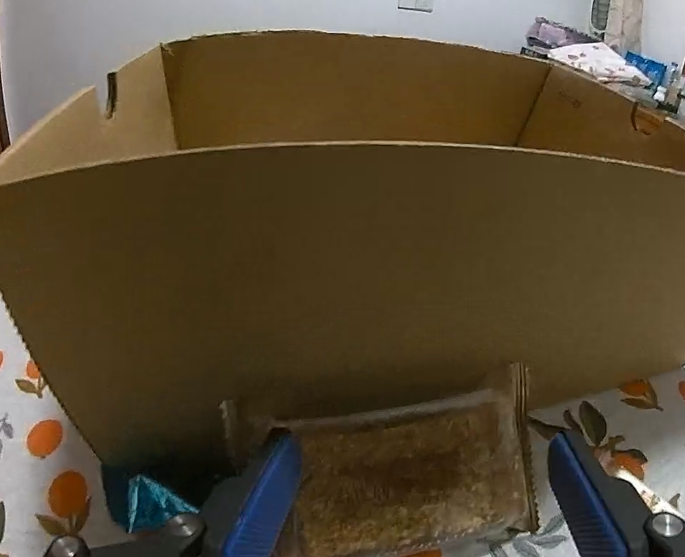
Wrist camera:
depth of the big open cardboard box seen at column 359, row 268 - 10.6 cm
the teal wrapper seen at column 143, row 494 camera range - 12.4 cm
estimated depth of the surface at column 294, row 2 - 165.6 cm
sensor-to-surface at column 212, row 404 distance - 12.8 cm
camera range to the surface at column 49, row 359 - 10.5 cm
the surface at column 535, row 175 depth value - 9.7 cm
3D dist the big open cardboard box seen at column 359, row 268 to the teal wrapper seen at column 143, row 494 - 10.3 cm
range to the surface at column 433, row 293 - 11.6 cm
